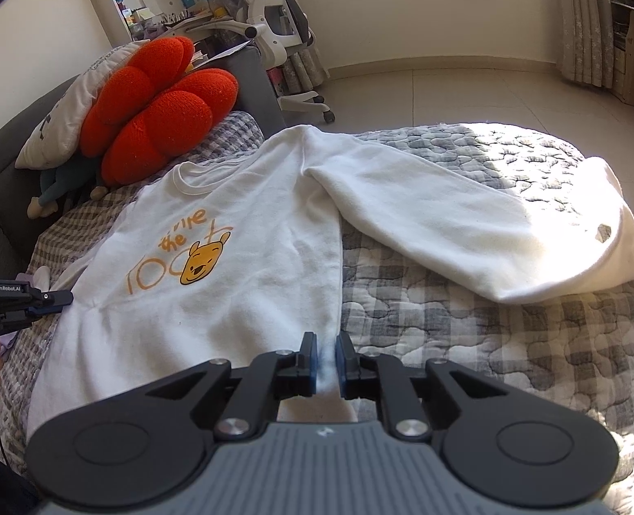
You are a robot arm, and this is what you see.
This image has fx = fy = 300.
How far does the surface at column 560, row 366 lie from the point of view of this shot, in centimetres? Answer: 11.9 cm.
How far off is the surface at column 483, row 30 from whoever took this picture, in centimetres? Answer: 133.7 cm.
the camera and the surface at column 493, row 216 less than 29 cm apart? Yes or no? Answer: Yes.
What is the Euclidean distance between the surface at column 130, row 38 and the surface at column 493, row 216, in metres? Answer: 1.592 m.
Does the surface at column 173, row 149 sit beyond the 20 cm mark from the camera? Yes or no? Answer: Yes.
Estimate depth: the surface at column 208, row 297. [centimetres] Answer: 21.8 cm.
